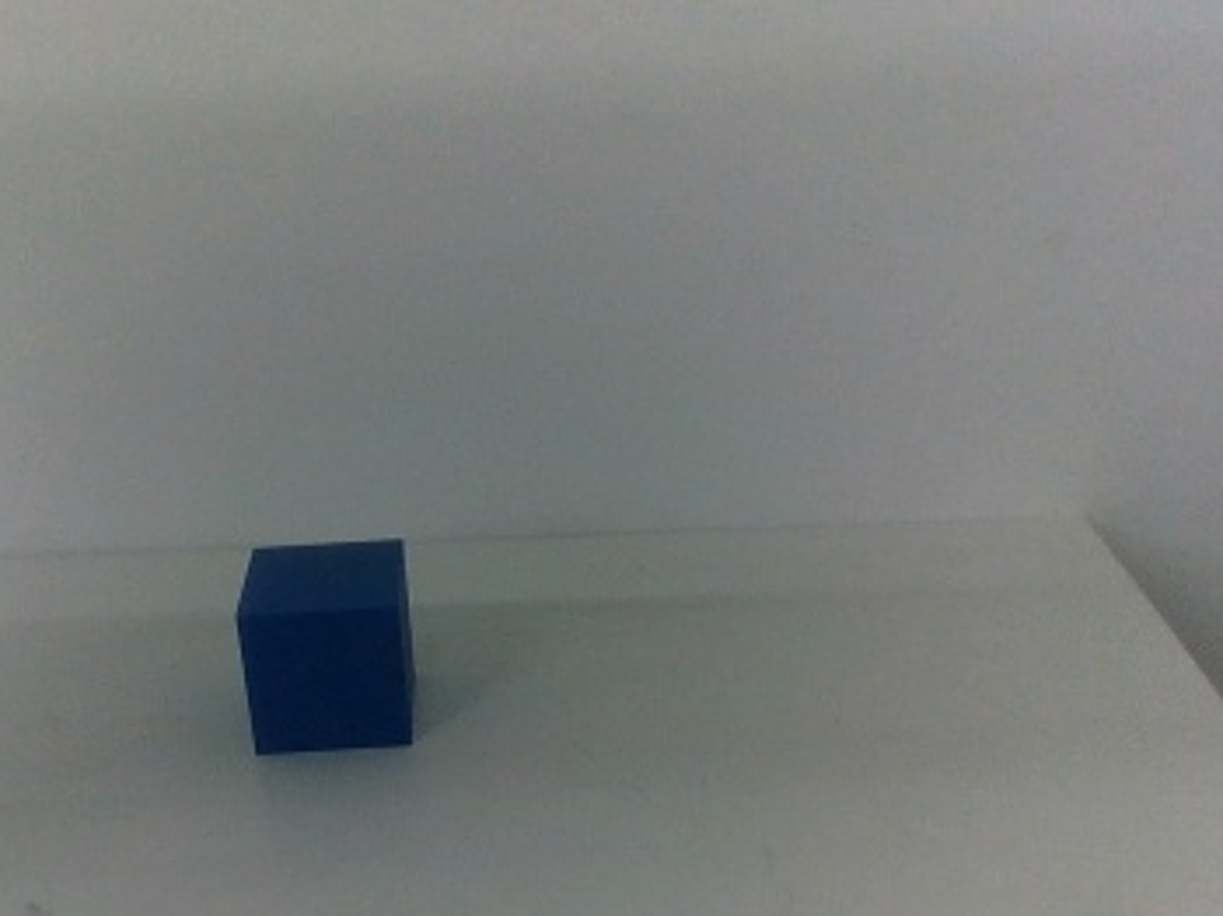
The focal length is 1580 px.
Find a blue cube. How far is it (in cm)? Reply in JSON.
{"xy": [323, 620], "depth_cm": 48.3}
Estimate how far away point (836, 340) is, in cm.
62.7
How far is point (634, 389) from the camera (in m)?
0.639
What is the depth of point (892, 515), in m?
0.661
